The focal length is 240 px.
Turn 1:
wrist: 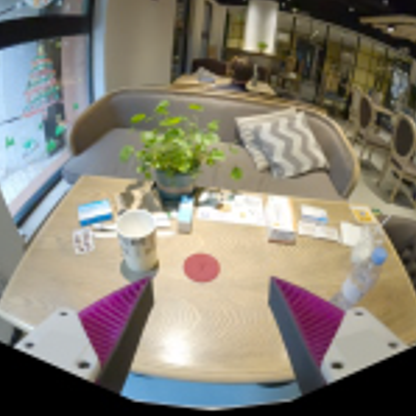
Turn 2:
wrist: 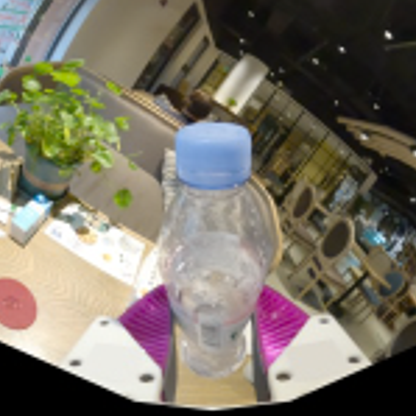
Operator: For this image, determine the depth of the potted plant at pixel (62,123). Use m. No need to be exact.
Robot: 0.4 metres
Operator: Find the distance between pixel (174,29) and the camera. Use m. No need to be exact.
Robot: 3.0 metres
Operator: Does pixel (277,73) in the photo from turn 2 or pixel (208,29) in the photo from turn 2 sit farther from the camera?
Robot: pixel (277,73) in the photo from turn 2
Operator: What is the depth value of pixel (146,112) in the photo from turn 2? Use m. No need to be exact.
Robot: 1.4 metres
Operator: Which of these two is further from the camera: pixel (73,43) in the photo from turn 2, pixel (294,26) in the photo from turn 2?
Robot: pixel (294,26) in the photo from turn 2
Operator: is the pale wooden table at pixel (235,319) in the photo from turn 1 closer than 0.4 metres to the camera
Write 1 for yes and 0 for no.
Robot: 0
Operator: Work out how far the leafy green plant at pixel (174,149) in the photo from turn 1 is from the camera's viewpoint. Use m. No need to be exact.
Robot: 0.7 metres
